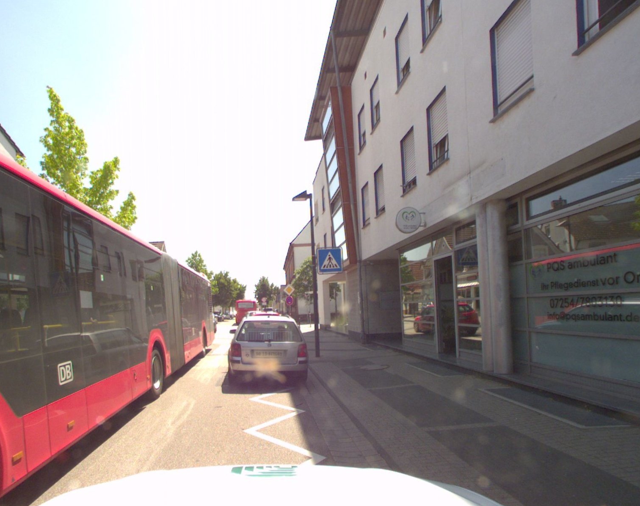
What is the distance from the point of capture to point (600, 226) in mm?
10488

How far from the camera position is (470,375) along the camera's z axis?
8170 millimetres

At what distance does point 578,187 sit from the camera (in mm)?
7720

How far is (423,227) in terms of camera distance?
10358 mm

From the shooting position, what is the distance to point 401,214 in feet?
33.6

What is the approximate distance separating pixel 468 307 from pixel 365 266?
675 cm

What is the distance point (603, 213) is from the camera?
8941mm

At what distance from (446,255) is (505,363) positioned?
3.38 meters

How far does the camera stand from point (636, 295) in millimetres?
5473

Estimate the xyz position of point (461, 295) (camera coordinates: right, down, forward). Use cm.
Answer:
(313, 100, 985)

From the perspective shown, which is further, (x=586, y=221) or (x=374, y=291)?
(x=374, y=291)

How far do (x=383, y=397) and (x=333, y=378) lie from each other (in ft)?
7.40

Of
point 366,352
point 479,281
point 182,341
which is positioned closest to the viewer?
point 479,281

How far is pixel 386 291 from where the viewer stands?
1628 centimetres

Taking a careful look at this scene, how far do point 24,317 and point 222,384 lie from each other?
4.08 meters

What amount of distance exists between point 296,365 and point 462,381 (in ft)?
9.90

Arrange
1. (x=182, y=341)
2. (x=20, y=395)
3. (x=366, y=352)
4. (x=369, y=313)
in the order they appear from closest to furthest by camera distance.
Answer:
(x=20, y=395) < (x=182, y=341) < (x=366, y=352) < (x=369, y=313)

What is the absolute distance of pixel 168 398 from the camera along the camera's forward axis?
6879 millimetres

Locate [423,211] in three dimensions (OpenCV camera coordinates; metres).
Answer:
(2.35, -0.92, 10.39)

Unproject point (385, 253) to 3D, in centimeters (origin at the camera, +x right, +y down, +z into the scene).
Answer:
(214, 8, 1465)

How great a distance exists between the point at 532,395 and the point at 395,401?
1936mm

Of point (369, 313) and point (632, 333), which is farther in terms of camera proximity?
point (369, 313)
